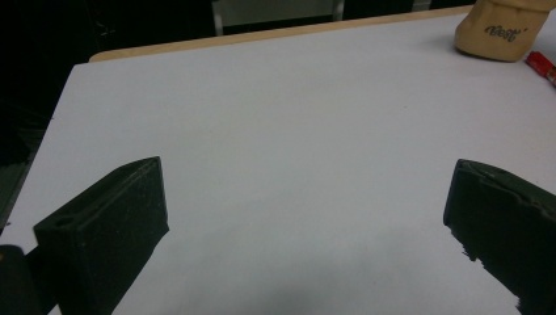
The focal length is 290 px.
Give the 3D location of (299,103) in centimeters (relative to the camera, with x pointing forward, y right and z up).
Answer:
(28.2, 2.1, 5.4)

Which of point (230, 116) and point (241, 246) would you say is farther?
point (230, 116)

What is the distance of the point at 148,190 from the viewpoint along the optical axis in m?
0.078

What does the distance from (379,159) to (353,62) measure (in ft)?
0.588

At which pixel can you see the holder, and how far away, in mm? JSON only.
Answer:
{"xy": [501, 30], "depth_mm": 330}

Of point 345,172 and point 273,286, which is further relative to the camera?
point 345,172

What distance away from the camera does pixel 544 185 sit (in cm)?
19.6

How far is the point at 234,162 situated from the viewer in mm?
220

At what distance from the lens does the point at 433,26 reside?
17.87 inches

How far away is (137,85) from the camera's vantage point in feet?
1.034

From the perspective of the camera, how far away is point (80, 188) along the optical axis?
0.665 feet

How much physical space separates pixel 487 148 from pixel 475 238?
0.631 ft

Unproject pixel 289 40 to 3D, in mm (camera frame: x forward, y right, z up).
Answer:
(414, 16, 172)

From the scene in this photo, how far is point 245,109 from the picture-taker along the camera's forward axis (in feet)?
0.904

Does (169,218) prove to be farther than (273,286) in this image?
Yes

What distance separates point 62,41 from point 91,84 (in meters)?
1.255

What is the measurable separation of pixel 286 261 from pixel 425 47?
0.365 meters

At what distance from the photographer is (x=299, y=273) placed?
15.3 cm
